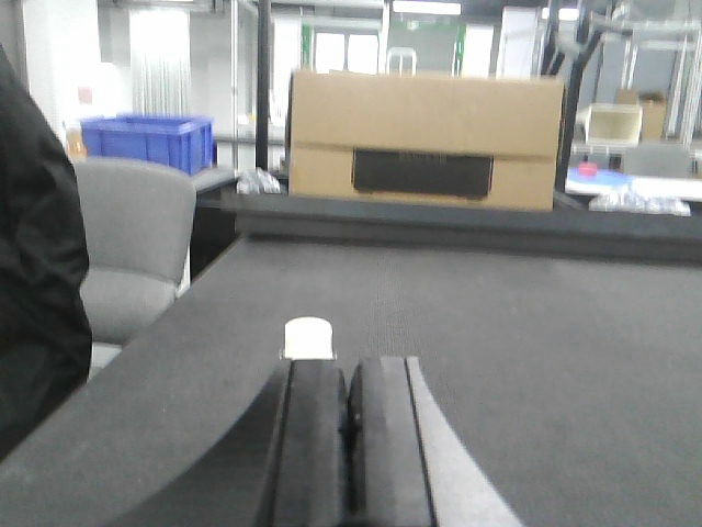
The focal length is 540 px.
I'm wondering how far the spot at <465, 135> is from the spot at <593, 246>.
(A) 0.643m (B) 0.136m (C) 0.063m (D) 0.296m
D
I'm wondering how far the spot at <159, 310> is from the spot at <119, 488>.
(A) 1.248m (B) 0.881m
B
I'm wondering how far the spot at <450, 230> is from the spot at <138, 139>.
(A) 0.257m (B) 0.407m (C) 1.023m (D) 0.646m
C
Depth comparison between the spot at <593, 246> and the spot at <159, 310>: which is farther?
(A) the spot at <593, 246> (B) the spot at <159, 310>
B
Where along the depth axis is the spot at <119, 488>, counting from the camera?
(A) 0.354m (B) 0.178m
A
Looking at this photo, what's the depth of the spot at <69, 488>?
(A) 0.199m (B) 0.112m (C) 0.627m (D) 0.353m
D
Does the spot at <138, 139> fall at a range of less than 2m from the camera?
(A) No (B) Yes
B
